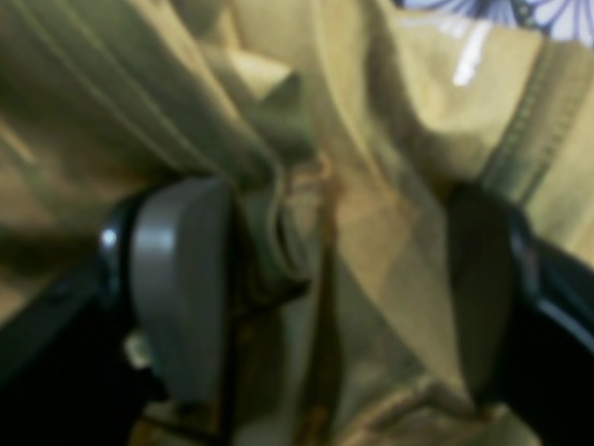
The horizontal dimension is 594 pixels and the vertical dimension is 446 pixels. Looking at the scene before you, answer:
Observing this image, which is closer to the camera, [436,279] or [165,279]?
[165,279]

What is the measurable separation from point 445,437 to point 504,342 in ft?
0.103

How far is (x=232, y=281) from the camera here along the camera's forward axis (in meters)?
0.097

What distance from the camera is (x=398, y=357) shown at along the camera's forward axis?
0.314 ft

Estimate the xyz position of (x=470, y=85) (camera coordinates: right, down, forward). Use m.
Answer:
(0.031, -0.024, 0.091)

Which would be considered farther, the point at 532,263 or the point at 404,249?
the point at 404,249

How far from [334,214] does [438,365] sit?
0.035 m

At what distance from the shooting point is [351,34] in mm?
92

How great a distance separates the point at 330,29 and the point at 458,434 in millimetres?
81

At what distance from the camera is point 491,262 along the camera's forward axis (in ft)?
0.276

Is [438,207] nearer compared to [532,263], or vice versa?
[532,263]

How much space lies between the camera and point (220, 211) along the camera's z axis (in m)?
0.092

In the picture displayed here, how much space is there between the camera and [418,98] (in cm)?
9.1

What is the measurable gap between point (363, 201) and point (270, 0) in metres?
0.038

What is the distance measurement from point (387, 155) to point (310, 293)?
2.9cm

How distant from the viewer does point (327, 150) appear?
9.5cm

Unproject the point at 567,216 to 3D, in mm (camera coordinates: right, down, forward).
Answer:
(50, -1, 92)

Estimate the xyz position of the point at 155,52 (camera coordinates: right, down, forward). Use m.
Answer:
(-0.022, -0.026, 0.085)

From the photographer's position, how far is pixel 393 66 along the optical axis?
0.092 metres

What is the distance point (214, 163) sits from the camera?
94 millimetres

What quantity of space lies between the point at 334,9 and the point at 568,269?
0.190ft
